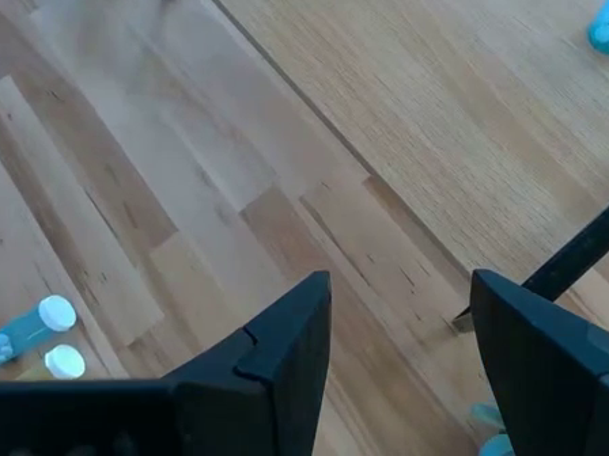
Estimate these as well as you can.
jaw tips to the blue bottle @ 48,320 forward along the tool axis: 0.164 meters
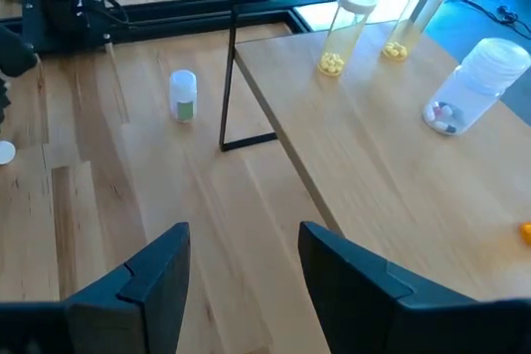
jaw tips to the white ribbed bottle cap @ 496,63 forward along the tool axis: 0.118 meters
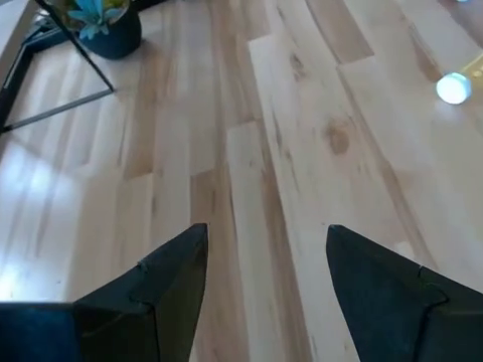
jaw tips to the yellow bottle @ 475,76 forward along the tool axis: 0.220 meters
